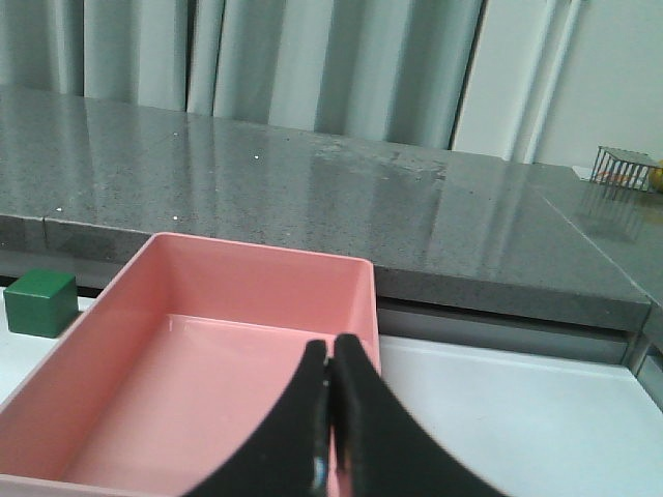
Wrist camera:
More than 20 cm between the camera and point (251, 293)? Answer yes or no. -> Yes
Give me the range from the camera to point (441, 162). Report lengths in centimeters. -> ~106 cm
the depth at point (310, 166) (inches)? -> ~36 in
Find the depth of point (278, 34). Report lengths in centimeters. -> ~115 cm
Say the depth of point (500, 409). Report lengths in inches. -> ~20 in
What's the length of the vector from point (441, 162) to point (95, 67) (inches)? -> ~31 in
